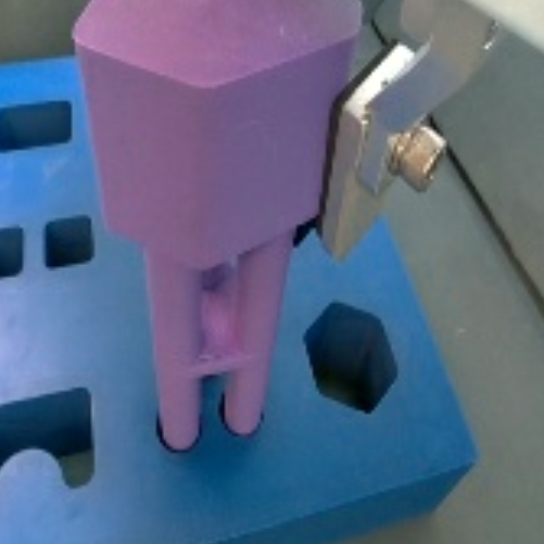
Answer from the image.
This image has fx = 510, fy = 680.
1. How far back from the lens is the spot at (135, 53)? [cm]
10.0 cm
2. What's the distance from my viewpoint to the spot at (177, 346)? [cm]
16.6 cm
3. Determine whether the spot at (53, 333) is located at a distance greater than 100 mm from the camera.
yes
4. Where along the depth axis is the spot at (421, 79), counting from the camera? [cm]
10.3 cm
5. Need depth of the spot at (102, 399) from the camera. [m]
0.209 m
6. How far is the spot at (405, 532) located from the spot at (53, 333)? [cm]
18.0 cm
